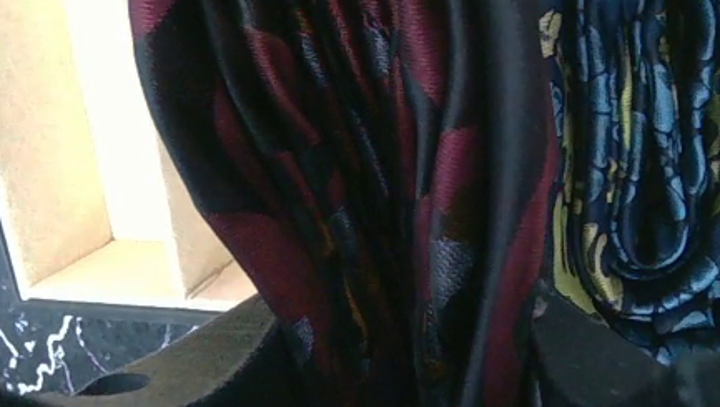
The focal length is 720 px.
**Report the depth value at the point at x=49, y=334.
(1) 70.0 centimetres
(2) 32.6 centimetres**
2

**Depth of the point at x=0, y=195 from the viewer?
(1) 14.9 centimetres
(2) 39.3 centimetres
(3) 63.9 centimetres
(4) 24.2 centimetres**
4

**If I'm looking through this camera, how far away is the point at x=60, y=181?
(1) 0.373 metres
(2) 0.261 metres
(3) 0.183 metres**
2

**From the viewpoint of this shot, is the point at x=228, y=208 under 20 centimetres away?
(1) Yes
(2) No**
1

